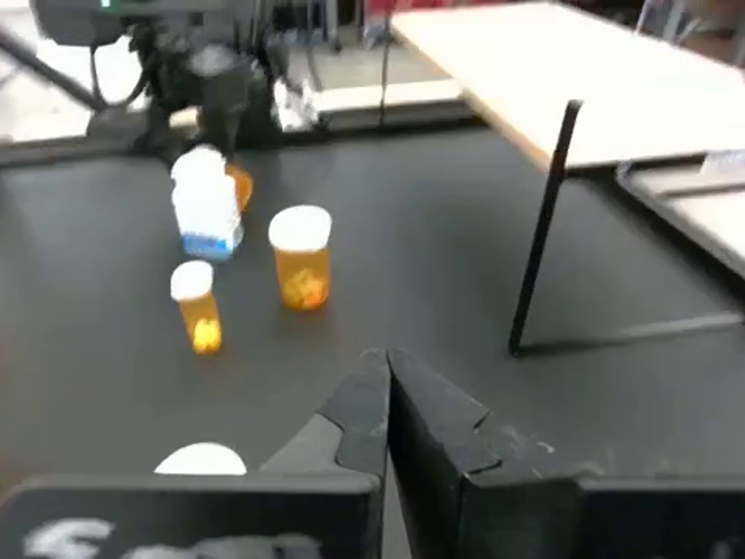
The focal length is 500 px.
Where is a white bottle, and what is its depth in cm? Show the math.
Location: (205, 201)
Endpoints: (197, 148), (214, 259)
Size in the image = √((214 - 197)² + (259 - 148)²) = 112 px
Real size ≈ 9.9 cm
Depth = focal length · real size / size in the image = 500 · 9.9 / 112 = 44.2 cm
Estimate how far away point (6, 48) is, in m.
0.544
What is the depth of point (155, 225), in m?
0.513
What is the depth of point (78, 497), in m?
0.034
